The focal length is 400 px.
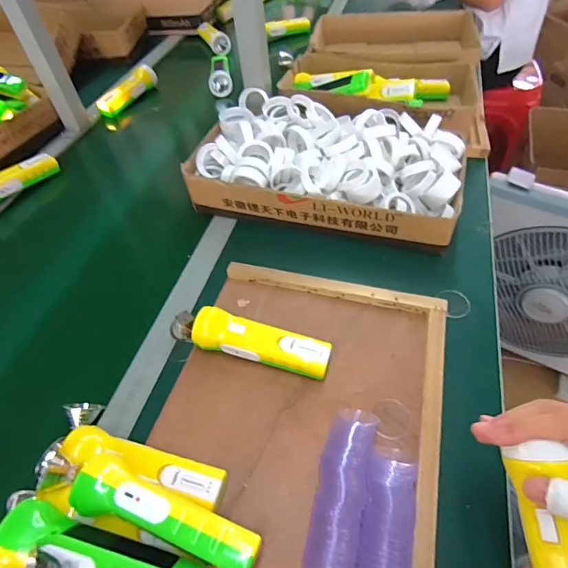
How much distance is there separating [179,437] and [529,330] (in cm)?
72.5

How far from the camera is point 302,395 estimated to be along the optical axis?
0.46 m

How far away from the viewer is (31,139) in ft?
2.79

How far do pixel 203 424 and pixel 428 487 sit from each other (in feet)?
0.79

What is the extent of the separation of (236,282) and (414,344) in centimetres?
25.2

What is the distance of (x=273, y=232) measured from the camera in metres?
0.66

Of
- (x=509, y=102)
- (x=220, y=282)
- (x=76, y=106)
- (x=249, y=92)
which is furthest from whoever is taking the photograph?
(x=509, y=102)

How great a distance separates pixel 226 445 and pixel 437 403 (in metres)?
0.23

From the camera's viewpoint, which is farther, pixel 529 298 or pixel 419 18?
pixel 419 18

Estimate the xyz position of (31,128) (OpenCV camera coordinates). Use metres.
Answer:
(-0.527, -0.324, 0.840)

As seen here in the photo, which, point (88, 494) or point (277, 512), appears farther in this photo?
point (277, 512)

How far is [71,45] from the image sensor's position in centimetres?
101.0

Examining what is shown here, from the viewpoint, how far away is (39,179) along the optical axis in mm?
772

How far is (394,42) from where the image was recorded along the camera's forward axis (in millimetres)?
1012

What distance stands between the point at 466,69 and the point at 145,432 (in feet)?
2.83

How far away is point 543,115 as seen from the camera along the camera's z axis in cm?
126.5

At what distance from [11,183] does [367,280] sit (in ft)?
2.17

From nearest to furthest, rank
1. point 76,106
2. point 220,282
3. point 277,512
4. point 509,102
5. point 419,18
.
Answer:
point 277,512 < point 220,282 < point 76,106 < point 419,18 < point 509,102

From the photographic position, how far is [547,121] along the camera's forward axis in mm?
1261

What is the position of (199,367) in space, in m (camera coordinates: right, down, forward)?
(-0.104, 0.102, 0.490)

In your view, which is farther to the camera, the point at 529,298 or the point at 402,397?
the point at 529,298

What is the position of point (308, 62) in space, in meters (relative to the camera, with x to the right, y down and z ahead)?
(0.054, -0.489, 0.887)

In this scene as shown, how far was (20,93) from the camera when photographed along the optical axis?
0.82m
